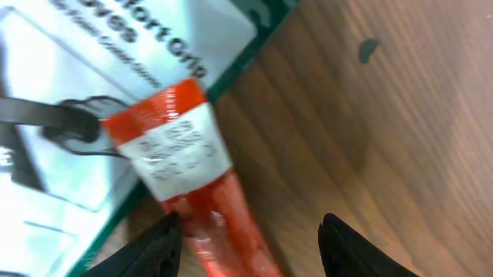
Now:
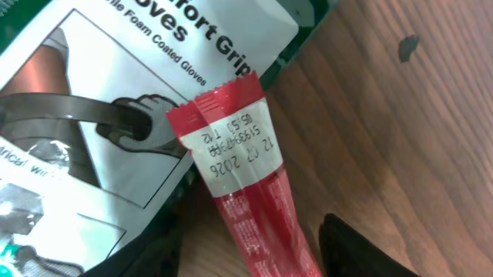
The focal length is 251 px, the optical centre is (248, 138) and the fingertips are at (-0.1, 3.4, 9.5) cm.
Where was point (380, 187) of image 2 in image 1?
[344, 186]
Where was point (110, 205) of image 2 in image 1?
[59, 210]
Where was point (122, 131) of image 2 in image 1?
[69, 134]
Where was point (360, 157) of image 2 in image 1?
[323, 156]
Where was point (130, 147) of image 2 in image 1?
[80, 150]
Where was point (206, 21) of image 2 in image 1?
[158, 23]
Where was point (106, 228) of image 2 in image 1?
[57, 234]
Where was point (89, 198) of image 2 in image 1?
[35, 204]
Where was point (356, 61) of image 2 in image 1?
[316, 61]
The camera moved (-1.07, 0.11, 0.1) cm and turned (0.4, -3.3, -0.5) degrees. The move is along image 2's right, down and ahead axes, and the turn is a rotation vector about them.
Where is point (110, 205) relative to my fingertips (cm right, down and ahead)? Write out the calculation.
Match in image 1: (59, 210)
Lens distortion: small
Corrected for the turn = (59, 210) rotated by (-0.4, 3.3, 0.5) degrees = (80, 207)
Shift in x = 80 − 110 = -30 px
Pixels from centre = 80 − 248 = -168 px
Depth = (focal length × move right − pixels from centre × move ahead) ÷ shift = (251 × (-1.07) − (-168) × 0.1) ÷ (-30) = (-268.57 − (-16.8)) ÷ (-30) = -251.77 ÷ (-30) = 8.4 cm
Right of the camera = (x − centre x) × depth ÷ focal length = (110 − 248) × 8.4 ÷ 251 = -4.6 cm
Down from the camera = (y − centre y) × depth ÷ focal length = (205 − 138) × 8.4 ÷ 251 = 2.2 cm
Offset = (right, down, depth) − fingertips = (-4.6, 2.2, 8.4) − (-0.1, 3.4, 9.5) = (-4.5, -1.2, -1.1) cm
Would the fingertips close on that exact spot? maybe
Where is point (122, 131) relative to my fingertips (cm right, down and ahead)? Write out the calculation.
Match in image 1: (69, 134)
Lens distortion: small
Corrected for the turn = (69, 134) rotated by (-0.4, 3.3, 0.5) degrees = (90, 134)
Shift in x = 90 − 122 = -32 px
Pixels from centre = 90 − 248 = -158 px
Depth = (focal length × move right − pixels from centre × move ahead) ÷ shift = (251 × (-1.07) − (-158) × 0.1) ÷ (-32) = (-268.57 − (-15.8)) ÷ (-32) = -252.77 ÷ (-32) = 7.9 cm
Right of the camera = (x − centre x) × depth ÷ focal length = (122 − 248) × 7.9 ÷ 251 = -4.0 cm
Down from the camera = (y − centre y) × depth ÷ focal length = (131 − 138) × 7.9 ÷ 251 = -0.2 cm
Offset = (right, down, depth) − fingertips = (-4.0, -0.2, 7.9) − (-0.1, 3.4, 9.5) = (-3.9, -3.6, -1.6) cm
Would the fingertips close on that exact spot? no
